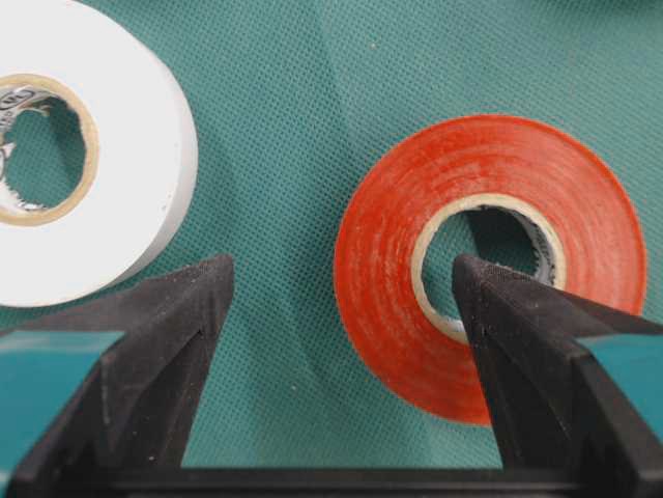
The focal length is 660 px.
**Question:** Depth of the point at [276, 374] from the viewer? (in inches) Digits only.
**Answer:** 7.0

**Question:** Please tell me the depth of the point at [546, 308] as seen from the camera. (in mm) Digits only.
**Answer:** 119

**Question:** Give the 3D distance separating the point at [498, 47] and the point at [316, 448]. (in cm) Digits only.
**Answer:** 11.6

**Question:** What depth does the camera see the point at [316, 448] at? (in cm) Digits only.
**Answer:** 17.7

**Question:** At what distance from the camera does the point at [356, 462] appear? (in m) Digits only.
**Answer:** 0.177

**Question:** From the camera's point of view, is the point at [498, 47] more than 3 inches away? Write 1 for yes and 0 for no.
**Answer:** 1

